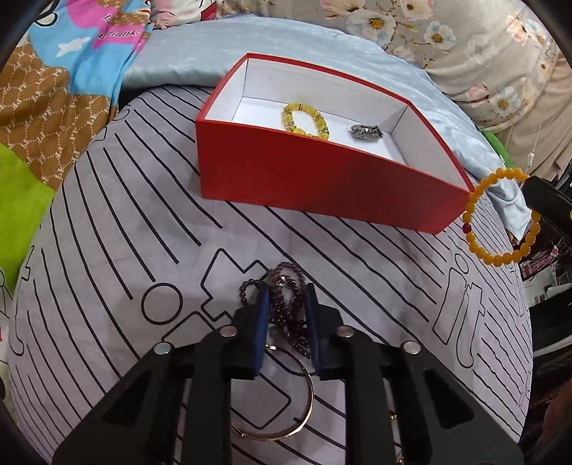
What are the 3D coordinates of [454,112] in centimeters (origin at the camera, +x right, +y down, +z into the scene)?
(67.7, -48.3, 58.8)

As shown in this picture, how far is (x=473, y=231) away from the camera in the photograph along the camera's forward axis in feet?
0.713

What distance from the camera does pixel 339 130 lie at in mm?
245

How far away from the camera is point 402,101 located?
0.235 meters

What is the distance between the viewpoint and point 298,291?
0.428 feet

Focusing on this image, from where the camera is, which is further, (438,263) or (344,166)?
(438,263)

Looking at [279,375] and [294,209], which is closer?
[279,375]

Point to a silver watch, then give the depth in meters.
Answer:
(366, 132), 0.243 meters

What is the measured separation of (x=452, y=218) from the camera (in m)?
0.165

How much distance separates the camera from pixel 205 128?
102 mm

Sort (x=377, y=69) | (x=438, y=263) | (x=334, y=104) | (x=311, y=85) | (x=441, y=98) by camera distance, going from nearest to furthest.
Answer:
(x=438, y=263) < (x=311, y=85) < (x=334, y=104) < (x=377, y=69) < (x=441, y=98)

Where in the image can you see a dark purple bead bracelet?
[287, 307]

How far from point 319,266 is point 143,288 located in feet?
0.373

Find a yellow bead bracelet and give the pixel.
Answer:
(304,118)

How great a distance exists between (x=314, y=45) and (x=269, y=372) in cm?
65.9

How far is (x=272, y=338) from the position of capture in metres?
0.115

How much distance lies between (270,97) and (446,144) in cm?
22.1

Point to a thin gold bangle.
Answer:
(286,425)

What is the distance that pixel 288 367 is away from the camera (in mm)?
107

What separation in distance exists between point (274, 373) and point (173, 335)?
60mm

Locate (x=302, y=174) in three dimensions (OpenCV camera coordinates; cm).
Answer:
(1.0, -3.5, 13.2)

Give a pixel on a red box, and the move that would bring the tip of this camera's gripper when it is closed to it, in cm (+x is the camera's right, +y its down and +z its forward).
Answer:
(321, 178), offset (2.3, -6.8, 0.4)
